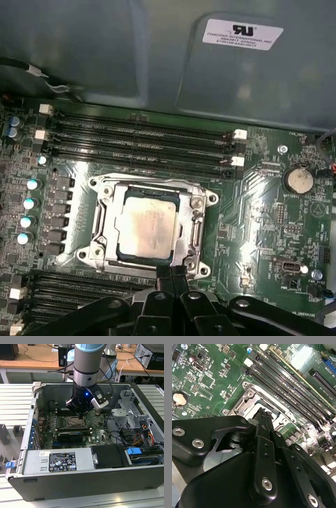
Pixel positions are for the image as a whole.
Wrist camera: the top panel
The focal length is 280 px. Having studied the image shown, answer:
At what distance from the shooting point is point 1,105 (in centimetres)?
21.8

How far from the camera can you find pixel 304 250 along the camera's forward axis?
220 millimetres

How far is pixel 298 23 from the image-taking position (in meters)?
0.107

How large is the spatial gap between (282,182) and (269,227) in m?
0.037

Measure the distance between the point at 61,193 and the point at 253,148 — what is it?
0.506 ft

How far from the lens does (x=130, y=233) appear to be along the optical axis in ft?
0.674

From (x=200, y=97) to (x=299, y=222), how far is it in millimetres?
126

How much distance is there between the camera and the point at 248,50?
129 millimetres

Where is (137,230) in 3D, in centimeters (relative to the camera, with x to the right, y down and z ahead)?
(-2.3, 4.7, 20.6)

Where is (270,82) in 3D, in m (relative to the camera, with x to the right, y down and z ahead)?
(0.057, -0.047, 0.158)

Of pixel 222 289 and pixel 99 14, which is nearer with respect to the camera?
pixel 99 14

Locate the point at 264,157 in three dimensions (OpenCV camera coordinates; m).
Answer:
(0.077, -0.008, 0.226)

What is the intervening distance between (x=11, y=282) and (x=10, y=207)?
5.8 cm

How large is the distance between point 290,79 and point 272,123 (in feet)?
0.250

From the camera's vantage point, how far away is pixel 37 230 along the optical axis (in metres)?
0.208

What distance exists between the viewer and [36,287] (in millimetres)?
199

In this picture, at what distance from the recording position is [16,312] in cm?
18.4

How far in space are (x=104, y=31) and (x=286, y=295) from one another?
0.722 ft

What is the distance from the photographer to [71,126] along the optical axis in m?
0.216

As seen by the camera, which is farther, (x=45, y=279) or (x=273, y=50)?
(x=45, y=279)
